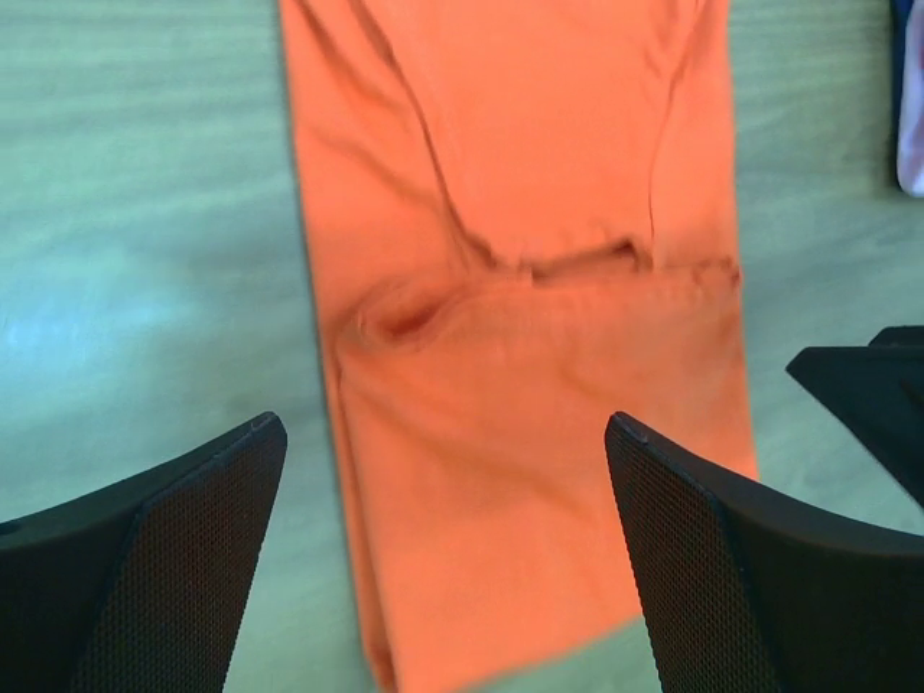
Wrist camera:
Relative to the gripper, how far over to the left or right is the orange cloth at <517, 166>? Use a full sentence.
The left/right gap between the gripper fingers and the orange cloth at <517, 166> measures 3 centimetres to the right.

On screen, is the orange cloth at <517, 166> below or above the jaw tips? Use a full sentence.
In the picture, the orange cloth at <517, 166> is above the jaw tips.

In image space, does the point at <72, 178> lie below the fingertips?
Nope.

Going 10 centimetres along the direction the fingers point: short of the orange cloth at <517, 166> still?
Yep.

